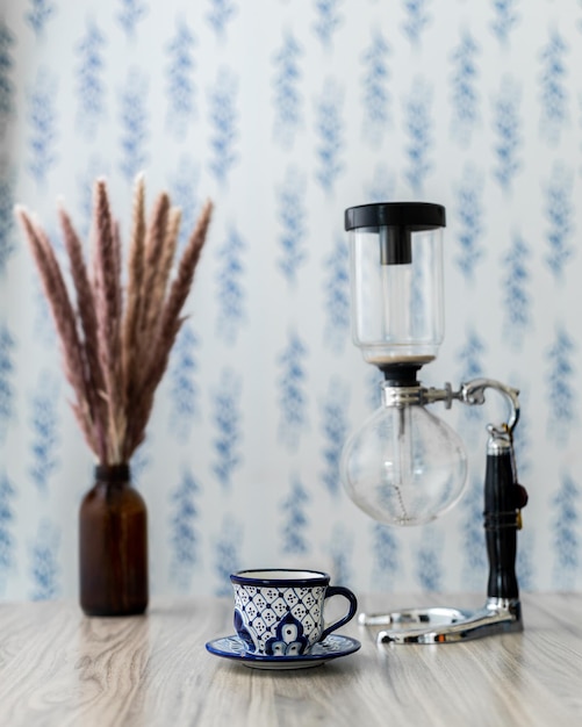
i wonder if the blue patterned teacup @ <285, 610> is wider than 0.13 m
no
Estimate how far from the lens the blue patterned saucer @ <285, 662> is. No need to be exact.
1.2 m
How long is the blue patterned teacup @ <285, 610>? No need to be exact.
0.1 m
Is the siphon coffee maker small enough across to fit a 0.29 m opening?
yes
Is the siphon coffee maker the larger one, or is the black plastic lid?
the siphon coffee maker
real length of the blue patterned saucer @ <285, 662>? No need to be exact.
0.1 m
